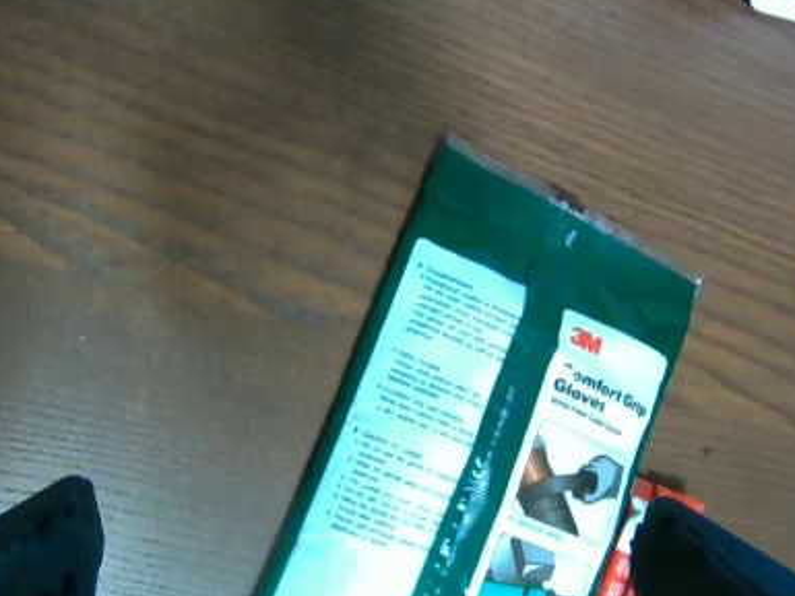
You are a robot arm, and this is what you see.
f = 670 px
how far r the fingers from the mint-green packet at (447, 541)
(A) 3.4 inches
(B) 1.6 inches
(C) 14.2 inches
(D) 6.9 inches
D
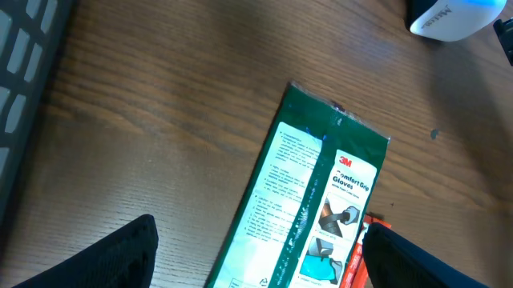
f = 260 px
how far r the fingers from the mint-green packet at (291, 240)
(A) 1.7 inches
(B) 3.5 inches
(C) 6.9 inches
C
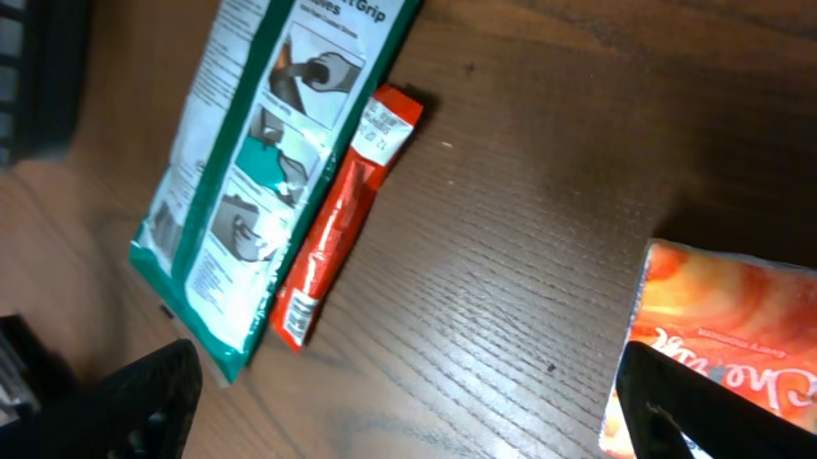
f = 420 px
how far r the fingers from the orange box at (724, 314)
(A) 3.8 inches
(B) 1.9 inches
A
